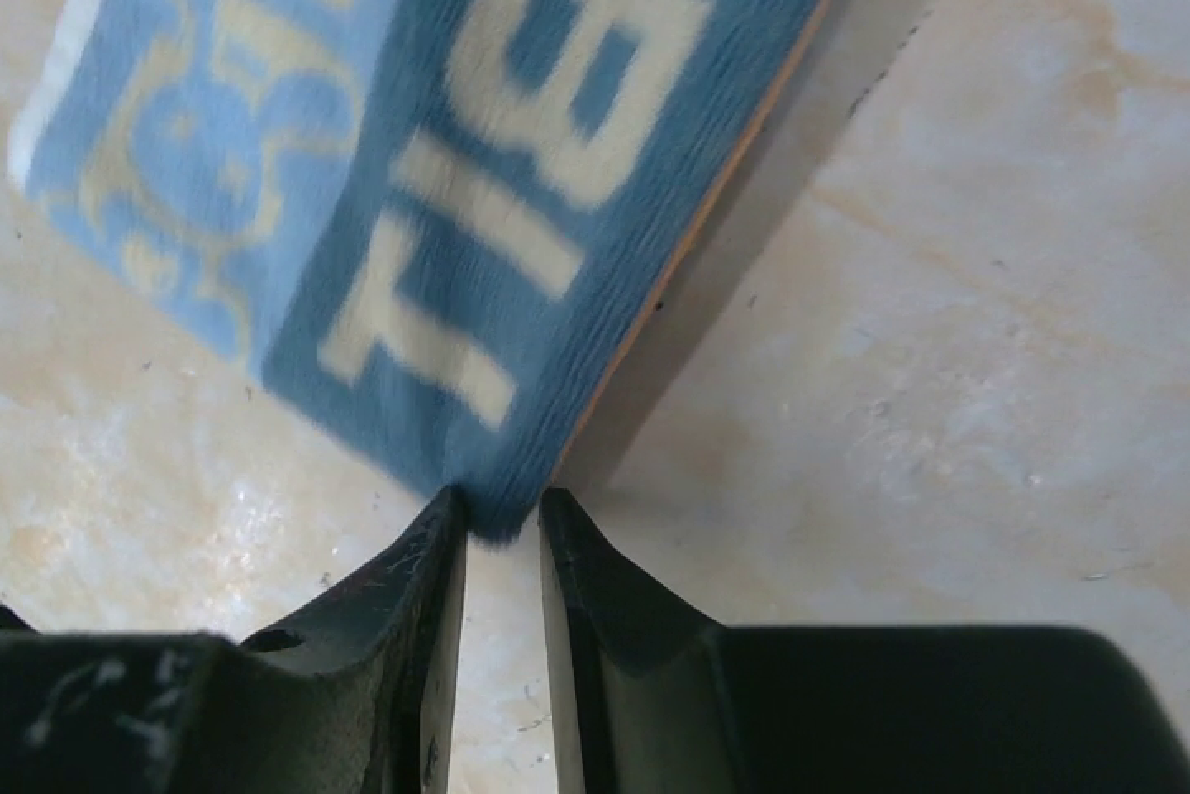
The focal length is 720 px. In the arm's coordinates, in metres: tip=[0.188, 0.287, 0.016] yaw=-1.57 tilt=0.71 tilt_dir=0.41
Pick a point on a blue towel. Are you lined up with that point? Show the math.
Blue towel: at (392, 182)
Where the gripper would land if lowered straight down: (509, 497)
Error right in the picture: about -0.024 m
Error up in the picture: about 0.063 m
Picture right, in the arm's axes = (cos(yaw), sin(yaw)) = (cos(-1.57), sin(-1.57)) = (0.001, -1.000)
Picture up, in the arm's axes = (-sin(yaw), cos(yaw)) = (1.000, 0.001)
Move = error right * picture right + error up * picture up = -0.024 * (0.001, -1.000) + 0.063 * (1.000, 0.001) = (0.063, 0.024) m
New position = tip + move = (0.188, 0.287) + (0.063, 0.024) = (0.251, 0.311) m
Length of the move = sqrt(0.063^2 + 0.024^2) = 0.067 m
Lined up (within 0.02 m)? 0.067 >= 0.02, so no
